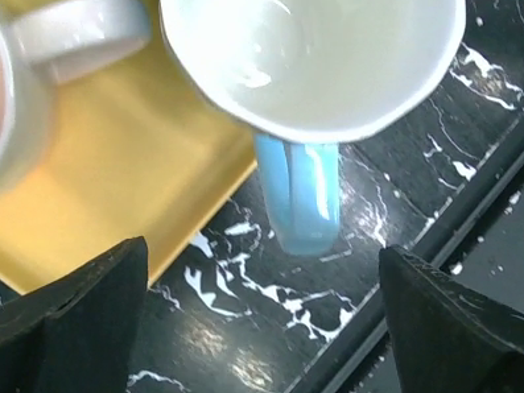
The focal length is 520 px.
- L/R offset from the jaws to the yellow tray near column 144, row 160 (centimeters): left 6
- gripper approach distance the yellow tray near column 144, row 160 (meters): 0.08
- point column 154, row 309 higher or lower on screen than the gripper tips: lower
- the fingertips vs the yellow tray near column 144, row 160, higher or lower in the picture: lower
